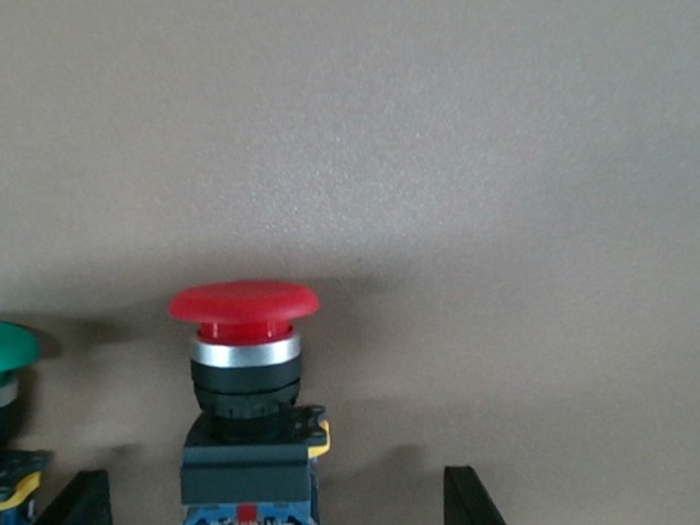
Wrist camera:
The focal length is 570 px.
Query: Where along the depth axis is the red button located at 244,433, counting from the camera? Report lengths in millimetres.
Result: 153 mm.
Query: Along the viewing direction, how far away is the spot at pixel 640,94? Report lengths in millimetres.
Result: 180 mm.
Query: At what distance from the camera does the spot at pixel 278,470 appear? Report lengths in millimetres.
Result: 148 mm.
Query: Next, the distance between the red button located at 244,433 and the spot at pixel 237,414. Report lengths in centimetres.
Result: 0.6 cm.
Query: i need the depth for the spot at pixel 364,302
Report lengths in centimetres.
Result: 17.6 cm.
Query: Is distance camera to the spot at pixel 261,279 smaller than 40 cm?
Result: Yes.
